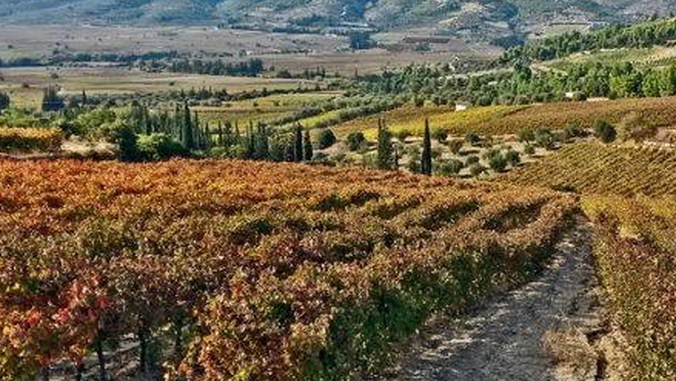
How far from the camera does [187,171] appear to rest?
36659mm

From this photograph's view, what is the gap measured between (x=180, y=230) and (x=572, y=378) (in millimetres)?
11672

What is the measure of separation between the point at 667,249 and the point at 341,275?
19.6m

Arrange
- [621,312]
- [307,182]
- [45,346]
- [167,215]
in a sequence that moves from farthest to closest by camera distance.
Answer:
[307,182] → [167,215] → [621,312] → [45,346]

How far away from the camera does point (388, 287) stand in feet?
49.5

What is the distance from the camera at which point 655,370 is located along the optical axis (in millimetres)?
11769

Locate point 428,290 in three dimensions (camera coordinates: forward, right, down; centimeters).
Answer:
(1713, 243, 268)

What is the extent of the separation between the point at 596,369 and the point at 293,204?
15.9 m

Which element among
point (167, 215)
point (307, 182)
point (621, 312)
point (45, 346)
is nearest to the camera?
point (45, 346)

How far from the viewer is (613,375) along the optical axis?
1477cm

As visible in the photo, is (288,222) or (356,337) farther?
(288,222)

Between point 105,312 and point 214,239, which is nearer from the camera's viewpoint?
point 105,312

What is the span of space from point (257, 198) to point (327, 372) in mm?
17358

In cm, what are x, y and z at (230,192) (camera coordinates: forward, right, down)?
(2934, -459, 11)

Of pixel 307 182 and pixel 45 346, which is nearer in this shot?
pixel 45 346

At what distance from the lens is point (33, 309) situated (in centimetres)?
1176

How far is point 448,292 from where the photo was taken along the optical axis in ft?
60.7

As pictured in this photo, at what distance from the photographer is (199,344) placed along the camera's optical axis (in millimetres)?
11710

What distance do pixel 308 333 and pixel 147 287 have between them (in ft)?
11.9

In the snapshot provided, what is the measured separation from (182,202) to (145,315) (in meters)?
12.7

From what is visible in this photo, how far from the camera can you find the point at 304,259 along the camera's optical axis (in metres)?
18.1

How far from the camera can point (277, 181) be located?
3693 cm

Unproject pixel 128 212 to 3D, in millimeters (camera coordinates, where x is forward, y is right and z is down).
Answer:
(22103, -6637, 740)
